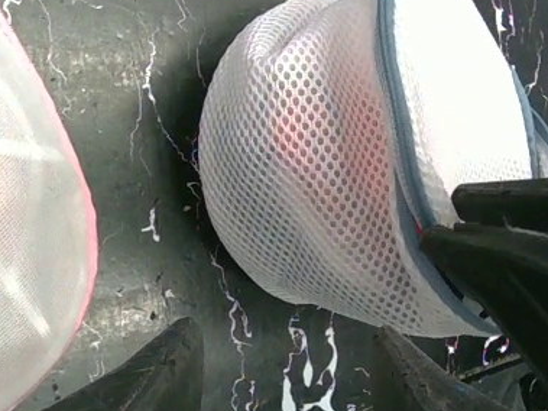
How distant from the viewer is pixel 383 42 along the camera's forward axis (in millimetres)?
223

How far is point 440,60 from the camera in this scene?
0.861 ft

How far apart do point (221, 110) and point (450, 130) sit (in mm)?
94

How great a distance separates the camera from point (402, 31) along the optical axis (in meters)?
0.232

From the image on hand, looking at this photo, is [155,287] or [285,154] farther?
[155,287]

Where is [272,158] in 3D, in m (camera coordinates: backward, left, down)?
(-0.240, 0.000, -0.017)

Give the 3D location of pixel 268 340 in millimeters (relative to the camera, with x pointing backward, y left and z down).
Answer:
(-339, 3, 74)

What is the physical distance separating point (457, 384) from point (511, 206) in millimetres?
124

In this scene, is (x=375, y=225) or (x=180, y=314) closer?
(x=375, y=225)

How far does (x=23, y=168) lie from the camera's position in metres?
0.194

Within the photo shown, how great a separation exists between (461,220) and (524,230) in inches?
1.01

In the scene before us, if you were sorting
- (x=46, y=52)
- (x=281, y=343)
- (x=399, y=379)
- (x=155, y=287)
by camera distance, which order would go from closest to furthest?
(x=399, y=379) → (x=46, y=52) → (x=155, y=287) → (x=281, y=343)

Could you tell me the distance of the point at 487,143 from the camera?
0.287m

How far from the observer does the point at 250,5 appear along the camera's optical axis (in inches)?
12.90

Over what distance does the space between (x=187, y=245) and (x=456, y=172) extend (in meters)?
0.135

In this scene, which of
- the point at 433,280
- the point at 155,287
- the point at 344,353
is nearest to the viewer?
the point at 433,280

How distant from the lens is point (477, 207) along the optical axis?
22.1 cm

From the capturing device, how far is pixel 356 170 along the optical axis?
230 mm

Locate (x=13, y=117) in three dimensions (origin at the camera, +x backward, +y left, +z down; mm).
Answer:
(-198, 80, -27)

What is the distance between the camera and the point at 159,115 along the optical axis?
0.303 meters

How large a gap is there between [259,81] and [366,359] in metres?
0.204

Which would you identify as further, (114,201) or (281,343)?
(281,343)

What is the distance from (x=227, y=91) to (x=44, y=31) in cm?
8.7
